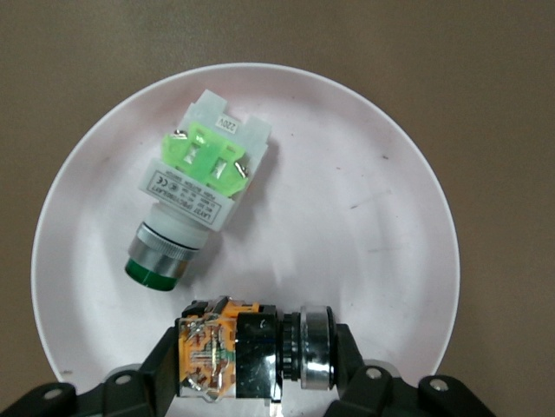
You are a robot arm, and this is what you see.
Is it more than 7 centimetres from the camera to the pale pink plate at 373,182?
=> Yes
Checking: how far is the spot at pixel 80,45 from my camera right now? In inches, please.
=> 6.2 inches
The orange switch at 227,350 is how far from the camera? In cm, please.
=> 13.4 centimetres
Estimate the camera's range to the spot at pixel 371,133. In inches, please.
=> 6.0 inches
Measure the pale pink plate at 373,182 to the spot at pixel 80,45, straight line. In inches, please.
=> 6.0 inches
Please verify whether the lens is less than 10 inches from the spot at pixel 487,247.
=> Yes
